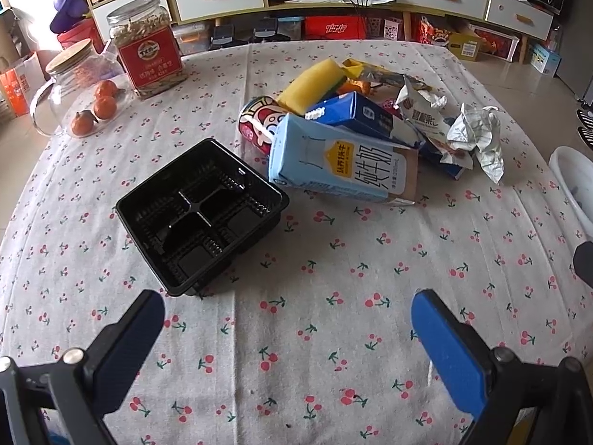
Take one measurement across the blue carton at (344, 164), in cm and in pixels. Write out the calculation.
Actual size ≈ 4.8 cm
Endpoints: (339, 194), (350, 132)
Size in the image = sqrt((350 - 339)^2 + (194 - 132)^2) = 63 px
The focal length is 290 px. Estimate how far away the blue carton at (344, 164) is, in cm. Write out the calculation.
Depth = focal length * actual size / size in the image = 290 * 4.8 / 63 = 22.1 cm
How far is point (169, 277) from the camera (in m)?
0.20
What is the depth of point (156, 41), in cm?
33.4
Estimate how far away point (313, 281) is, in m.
0.22
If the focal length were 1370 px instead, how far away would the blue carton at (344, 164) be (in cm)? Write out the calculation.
Depth = focal length * actual size / size in the image = 1370 * 4.8 / 63 = 104.4 cm
